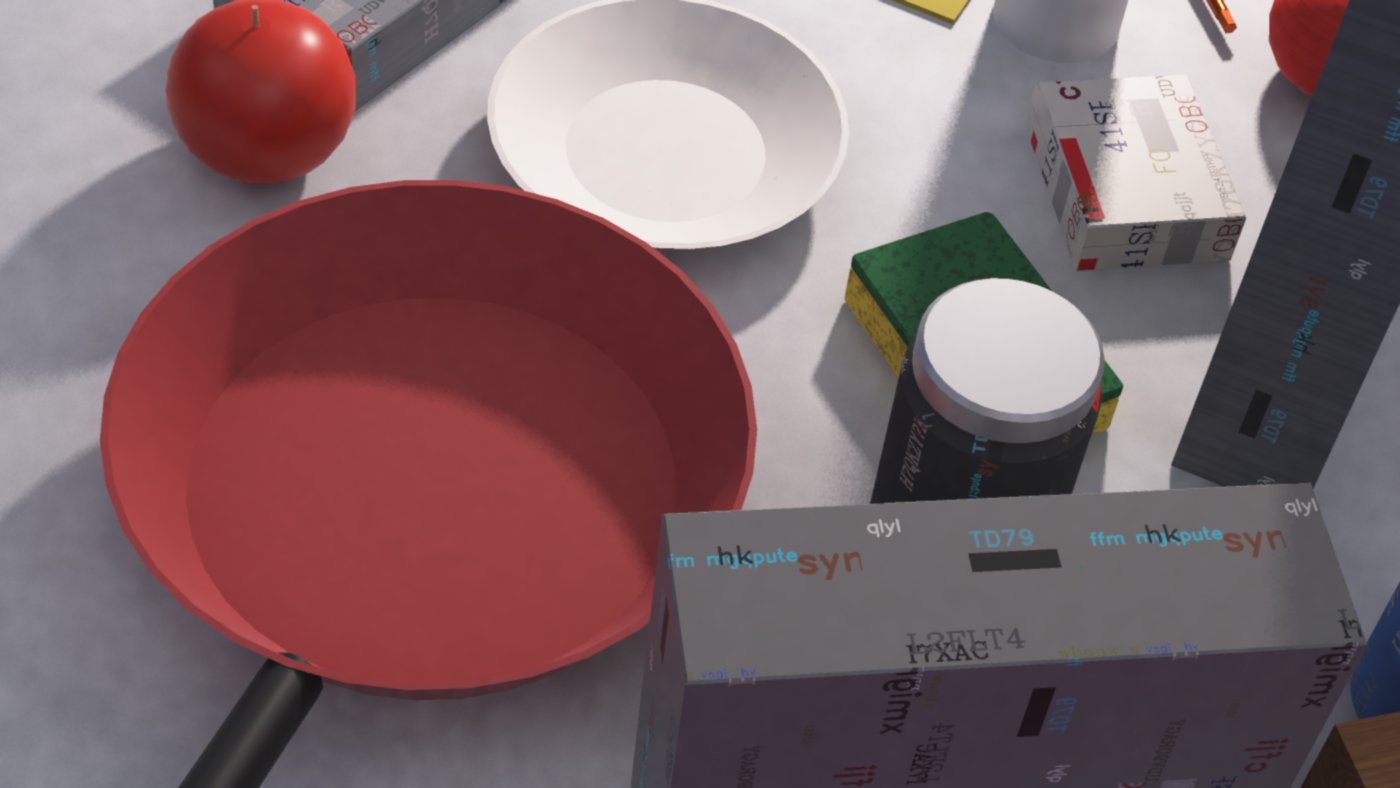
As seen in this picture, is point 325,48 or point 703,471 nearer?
point 703,471

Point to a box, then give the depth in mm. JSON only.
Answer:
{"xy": [1133, 172], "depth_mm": 1006}

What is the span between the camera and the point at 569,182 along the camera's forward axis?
100.5 cm

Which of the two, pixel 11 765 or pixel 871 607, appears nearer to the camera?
pixel 871 607

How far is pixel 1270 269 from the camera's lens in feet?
2.779

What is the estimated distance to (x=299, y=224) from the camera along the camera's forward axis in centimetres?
93.3

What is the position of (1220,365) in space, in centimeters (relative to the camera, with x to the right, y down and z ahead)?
(19.6, -1.1, 89.1)

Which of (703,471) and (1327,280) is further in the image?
(703,471)

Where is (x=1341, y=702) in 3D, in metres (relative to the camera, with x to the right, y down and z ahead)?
(0.238, 0.114, 0.877)

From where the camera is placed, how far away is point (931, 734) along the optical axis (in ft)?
2.323

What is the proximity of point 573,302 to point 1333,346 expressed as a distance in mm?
297

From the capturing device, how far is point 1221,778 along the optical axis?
75.1 cm

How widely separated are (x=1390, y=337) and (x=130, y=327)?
0.521 meters

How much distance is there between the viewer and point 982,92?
3.516 feet

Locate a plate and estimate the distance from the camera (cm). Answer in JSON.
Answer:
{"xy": [670, 119], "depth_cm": 103.8}

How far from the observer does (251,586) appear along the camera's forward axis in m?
0.865

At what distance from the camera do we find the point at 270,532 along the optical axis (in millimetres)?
881

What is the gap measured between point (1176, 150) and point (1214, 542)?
34.0cm

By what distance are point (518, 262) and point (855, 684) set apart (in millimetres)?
328
